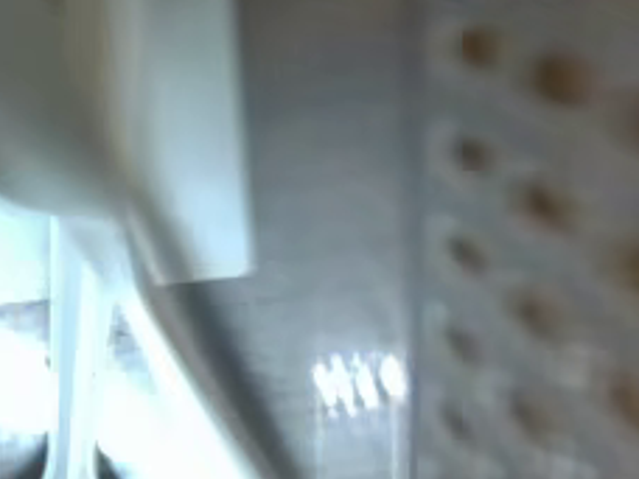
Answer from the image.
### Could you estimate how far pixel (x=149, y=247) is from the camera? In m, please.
0.143 meters.

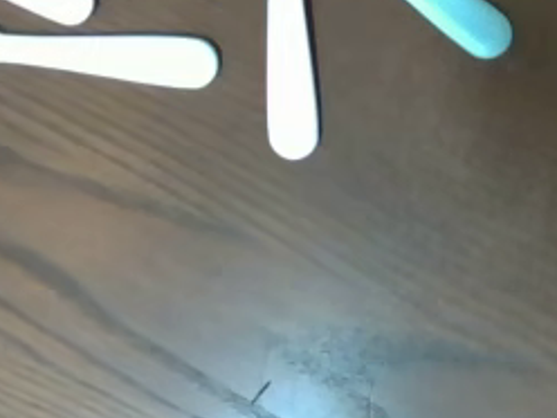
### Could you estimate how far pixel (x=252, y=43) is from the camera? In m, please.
0.339 meters.

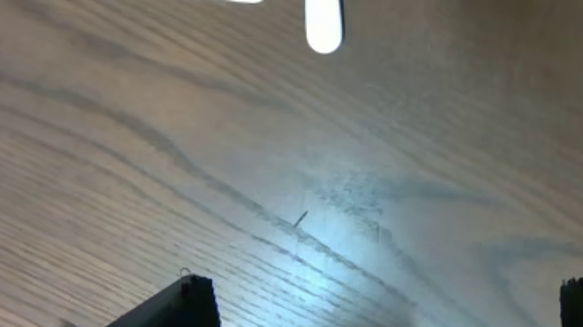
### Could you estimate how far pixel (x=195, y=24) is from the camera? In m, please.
0.346 meters.

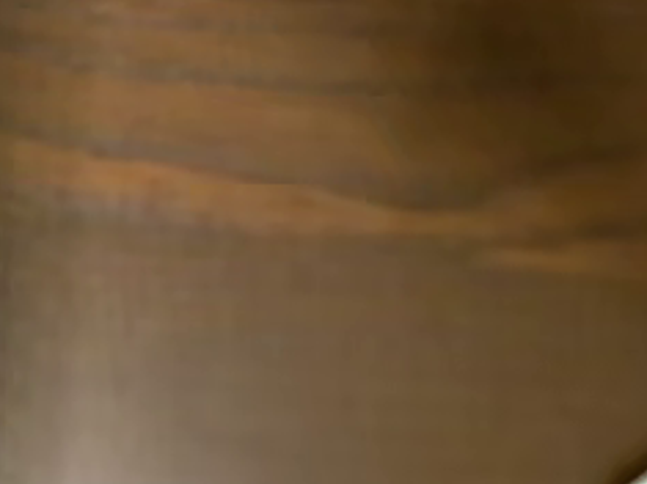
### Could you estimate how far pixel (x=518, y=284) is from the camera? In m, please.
0.294 meters.

